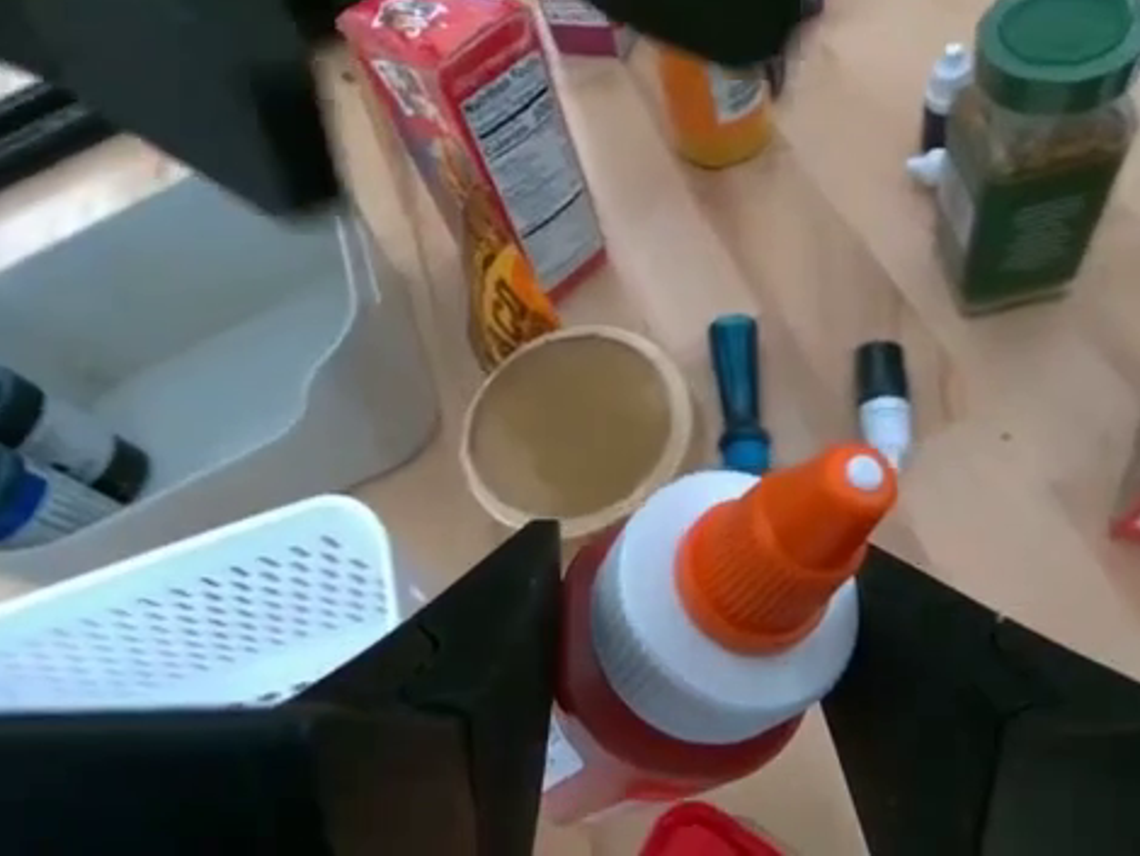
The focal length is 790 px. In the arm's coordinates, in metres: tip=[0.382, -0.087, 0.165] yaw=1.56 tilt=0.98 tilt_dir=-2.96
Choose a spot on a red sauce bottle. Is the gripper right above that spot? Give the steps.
Red sauce bottle: pixel (709, 617)
Spot straight below the gripper: (795, 780)
Gap right in the image: about 0.007 m (as if seen from straight overhead; perspective puts the point's pixel left of the landing spot)
Gap up in the image: about -0.019 m (as if seen from straight overhead; perspective puts the point's pixel above the landing spot)
Image right, in the arm's axes = (cos(yaw), sin(yaw)) = (cos(1.56), sin(1.56)) = (0.011, 1.000)
Image up, in the arm's axes = (-sin(yaw), cos(yaw)) = (-1.000, 0.011)
Move = gap right * image right + gap up * image up = 0.007 * (0.011, 1.000) + (-0.019) * (-1.000, 0.011) = (0.019, 0.007) m
Goal = tip + move = (0.382, -0.087) + (0.019, 0.007) = (0.401, -0.080) m
Distance to move = sqrt(0.019^2 + 0.007^2) = 0.02025 m
Lined up (within 0.02 m)? 0.02025 >= 0.02, so no
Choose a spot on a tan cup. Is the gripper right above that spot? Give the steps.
Tan cup: pixel (576, 430)
Spot straight below the gripper: (795, 780)
Gap right in the image: about -0.036 m
Gap up in the image: about 0.065 m
Image right, in the arm's axes = (cos(yaw), sin(yaw)) = (cos(1.56), sin(1.56)) = (0.011, 1.000)
Image up, in the arm's axes = (-sin(yaw), cos(yaw)) = (-1.000, 0.011)
Move = gap right * image right + gap up * image up = -0.036 * (0.011, 1.000) + 0.065 * (-1.000, 0.011) = (-0.065, -0.035) m
Goal = tip + move = (0.382, -0.087) + (-0.065, -0.035) = (0.317, -0.122) m
Distance to move = sqrt((-0.065)^2 + (-0.035)^2) = 0.074 m
Lined up (within 0.02 m)? 0.074 >= 0.02, so no
